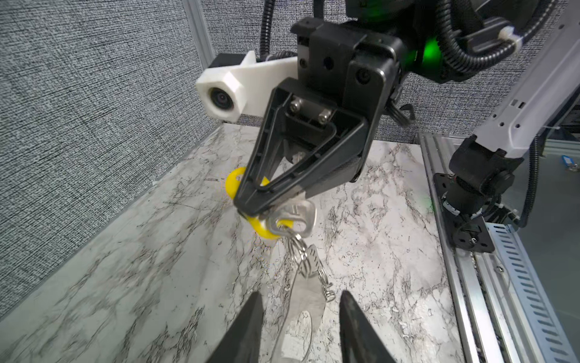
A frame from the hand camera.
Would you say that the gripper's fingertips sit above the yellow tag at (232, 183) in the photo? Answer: No.
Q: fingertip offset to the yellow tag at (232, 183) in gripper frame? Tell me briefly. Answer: Roughly 1 inch left, 1 inch up and 2 inches forward.
